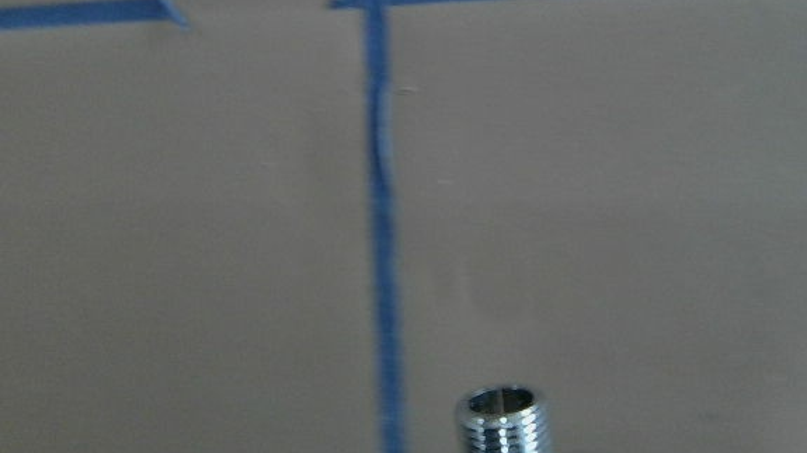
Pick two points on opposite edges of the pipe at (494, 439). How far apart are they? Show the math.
Actual size ~ 2.0 cm
Endpoints: (460, 442), (550, 435)
Size in the image = sqrt((550 - 460)**2 + (442 - 435)**2) = 90 px
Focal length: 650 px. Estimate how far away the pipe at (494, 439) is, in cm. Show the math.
Depth = focal length * actual size / size in the image = 650 * 2.0 / 90 = 14.4 cm
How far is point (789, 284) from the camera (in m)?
0.220
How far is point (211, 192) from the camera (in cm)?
26.2
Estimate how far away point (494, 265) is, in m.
0.239
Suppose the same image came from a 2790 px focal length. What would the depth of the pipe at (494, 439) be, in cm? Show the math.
Depth = focal length * actual size / size in the image = 2790 * 2.0 / 90 = 62.0 cm
